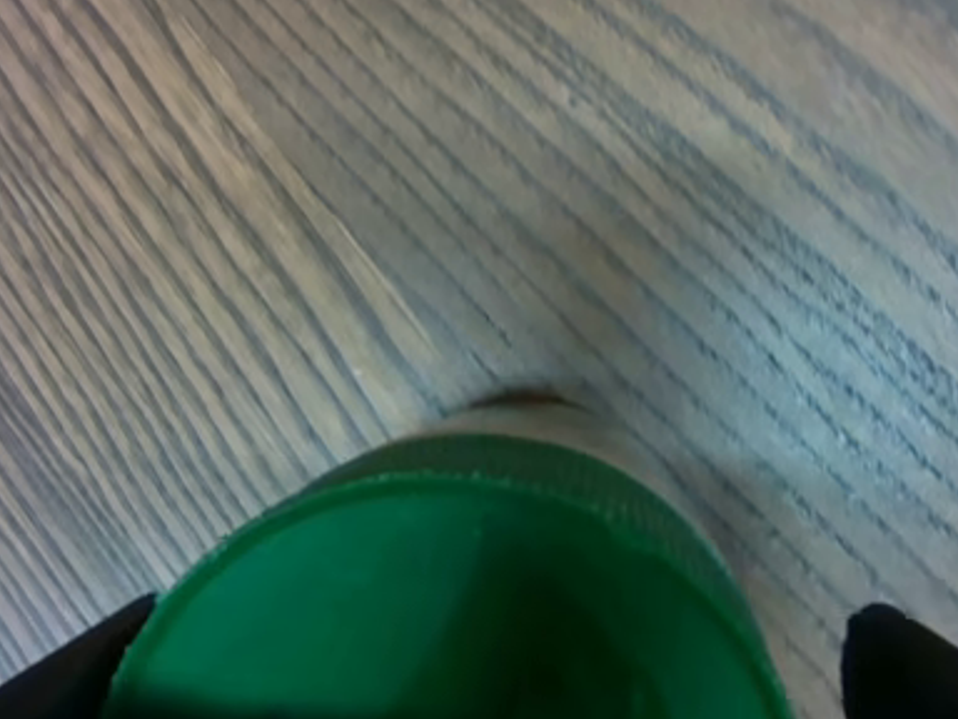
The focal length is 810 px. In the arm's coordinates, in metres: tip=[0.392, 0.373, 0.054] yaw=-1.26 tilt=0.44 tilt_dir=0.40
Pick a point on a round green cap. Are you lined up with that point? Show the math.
Round green cap: at (460, 635)
Where the gripper would land: (537, 642)
Gap right in the picture ≈ -0.005 m
Gap up in the picture ≈ 0.010 m
Picture right, in the arm's axes = (cos(yaw), sin(yaw)) = (cos(-1.26), sin(-1.26)) = (0.306, -0.952)
Picture up, in the arm's axes = (-sin(yaw), cos(yaw)) = (0.952, 0.306)
Move = gap right · picture right + gap up · picture up = -0.005 · (0.306, -0.952) + 0.010 · (0.952, 0.306) = (0.008, 0.008) m
Goal = tip + move = (0.392, 0.373) + (0.008, 0.008) = (0.400, 0.381) m
Distance to move = √(0.008² + 0.008²) = 0.011 m
Lined up (within 0.02 m)? 0.011 < 0.02, so yes
